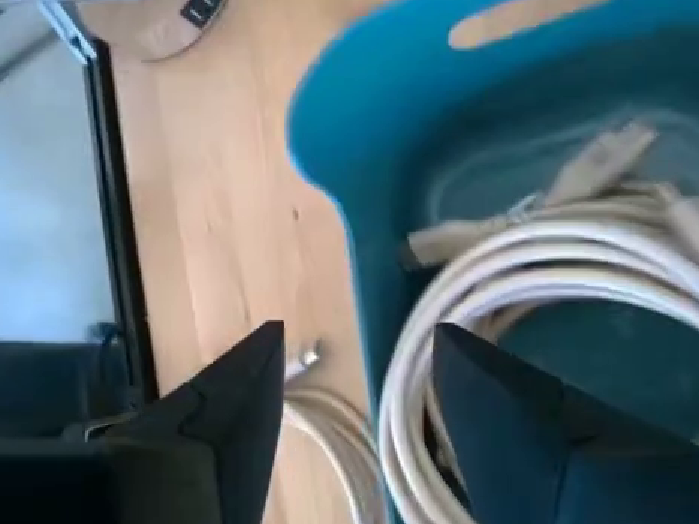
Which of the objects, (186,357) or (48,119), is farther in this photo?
(48,119)

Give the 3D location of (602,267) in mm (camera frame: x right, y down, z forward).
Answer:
(92, 2, 182)

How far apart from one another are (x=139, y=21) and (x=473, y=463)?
0.366 meters

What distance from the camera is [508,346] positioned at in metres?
0.245

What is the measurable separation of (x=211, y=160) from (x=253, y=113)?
0.046m

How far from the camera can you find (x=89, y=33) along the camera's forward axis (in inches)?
15.28

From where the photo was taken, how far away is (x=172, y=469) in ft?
0.143

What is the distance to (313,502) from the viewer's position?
287mm

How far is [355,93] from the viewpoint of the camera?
18.5cm

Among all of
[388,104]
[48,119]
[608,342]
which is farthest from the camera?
[48,119]

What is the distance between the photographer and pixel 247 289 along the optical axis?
0.316 metres

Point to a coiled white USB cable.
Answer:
(560, 249)

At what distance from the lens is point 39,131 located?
0.430m

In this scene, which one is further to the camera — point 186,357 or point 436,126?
point 186,357

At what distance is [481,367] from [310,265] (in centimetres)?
22.0

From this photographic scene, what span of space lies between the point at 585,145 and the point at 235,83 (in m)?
0.224

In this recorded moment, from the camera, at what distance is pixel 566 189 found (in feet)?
0.698

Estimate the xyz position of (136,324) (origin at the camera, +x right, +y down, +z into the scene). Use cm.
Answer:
(-16.0, 4.7, 35.4)
